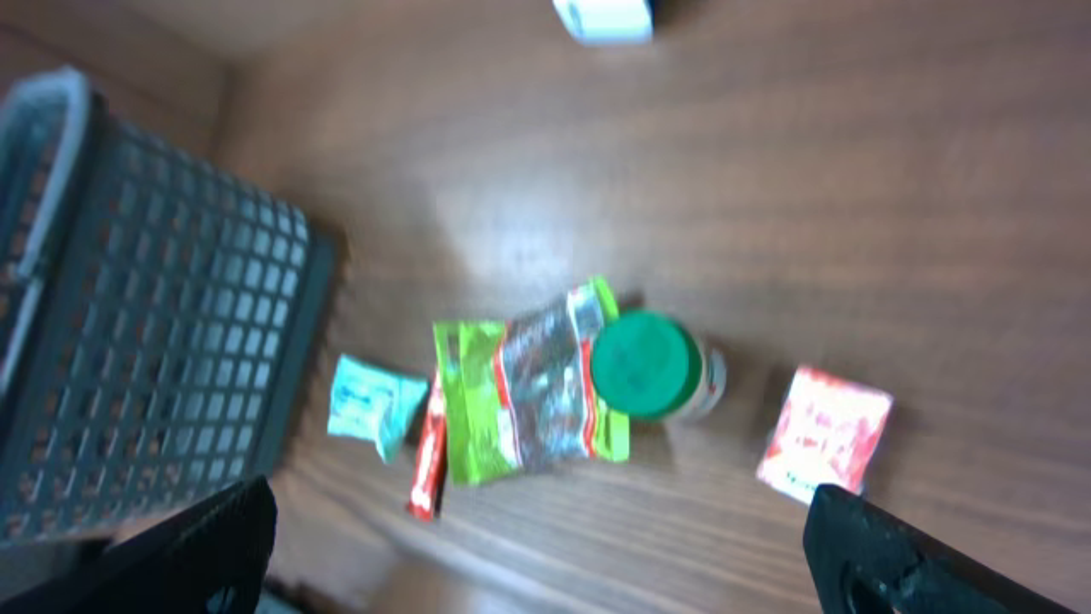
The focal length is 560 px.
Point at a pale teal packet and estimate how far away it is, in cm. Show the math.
Pixel: (377, 398)
Edge pixels: (354, 436), (385, 371)
Span in the image = √((385 − 354)² + (436 − 371)²) = 72 px
True span ≈ 7.1 cm
Distance = focal length × true span / span in the image = 560 × 7.1 / 72 = 55.2 cm
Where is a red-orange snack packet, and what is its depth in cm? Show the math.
Pixel: (836, 411)
Edge pixels: (803, 500), (844, 380)
Span in the image = √((844 − 803)² + (500 − 380)²) = 127 px
True span ≈ 7.4 cm
Distance = focal length × true span / span in the image = 560 × 7.4 / 127 = 32.6 cm
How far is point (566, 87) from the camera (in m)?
0.526
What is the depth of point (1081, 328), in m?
0.293
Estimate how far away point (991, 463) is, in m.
0.301
